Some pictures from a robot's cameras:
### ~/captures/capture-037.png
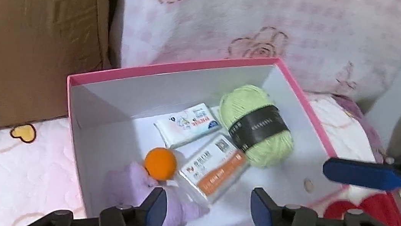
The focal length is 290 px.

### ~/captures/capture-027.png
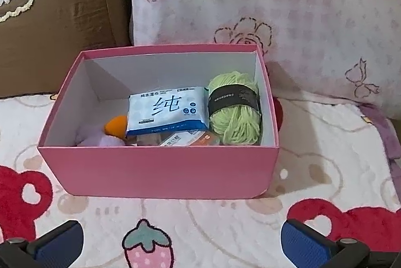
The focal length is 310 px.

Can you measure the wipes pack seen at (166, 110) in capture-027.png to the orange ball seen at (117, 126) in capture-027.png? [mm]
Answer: Approx. 81 millimetres.
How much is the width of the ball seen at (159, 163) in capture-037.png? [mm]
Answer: Approx. 41 millimetres.
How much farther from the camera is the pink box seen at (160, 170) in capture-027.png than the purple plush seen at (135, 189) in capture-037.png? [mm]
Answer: 54 millimetres.
